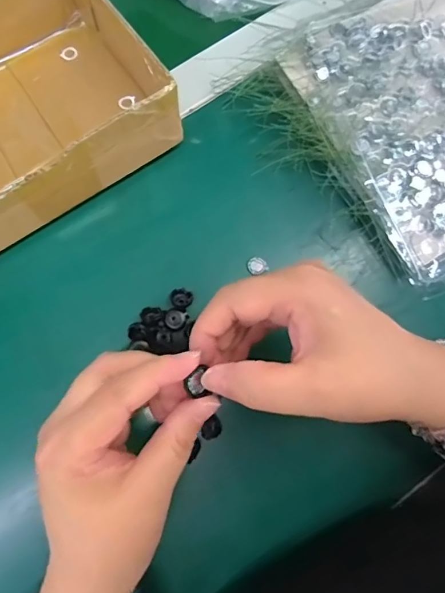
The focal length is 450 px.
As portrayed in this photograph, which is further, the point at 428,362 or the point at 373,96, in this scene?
the point at 373,96

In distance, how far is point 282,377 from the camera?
0.670 ft

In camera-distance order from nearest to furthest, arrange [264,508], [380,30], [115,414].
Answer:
1. [115,414]
2. [264,508]
3. [380,30]

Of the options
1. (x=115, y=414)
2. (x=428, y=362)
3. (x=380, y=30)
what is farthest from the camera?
(x=380, y=30)

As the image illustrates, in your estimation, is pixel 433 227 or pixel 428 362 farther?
pixel 433 227

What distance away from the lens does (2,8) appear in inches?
11.63

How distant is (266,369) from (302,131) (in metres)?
0.196

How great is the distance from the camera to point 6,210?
0.874 ft

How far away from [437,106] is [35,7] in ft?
1.011

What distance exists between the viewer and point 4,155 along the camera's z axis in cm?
31.8

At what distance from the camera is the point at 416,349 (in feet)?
0.729

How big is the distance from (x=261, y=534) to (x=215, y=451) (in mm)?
53

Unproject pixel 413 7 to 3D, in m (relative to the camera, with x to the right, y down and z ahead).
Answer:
(0.149, -0.228, 0.342)

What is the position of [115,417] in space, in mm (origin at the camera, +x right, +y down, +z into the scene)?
(-48, 52, 200)

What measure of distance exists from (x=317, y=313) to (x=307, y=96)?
19.9cm

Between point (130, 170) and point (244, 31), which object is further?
point (244, 31)

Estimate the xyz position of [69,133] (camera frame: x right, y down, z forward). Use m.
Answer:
(-0.119, -0.126, 0.324)

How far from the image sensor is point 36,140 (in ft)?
1.061

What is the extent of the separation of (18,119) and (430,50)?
32.1 centimetres

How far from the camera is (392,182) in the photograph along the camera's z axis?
30.9cm

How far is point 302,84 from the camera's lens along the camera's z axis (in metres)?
0.325

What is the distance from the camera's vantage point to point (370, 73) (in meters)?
0.321

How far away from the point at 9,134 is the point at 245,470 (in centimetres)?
29.8
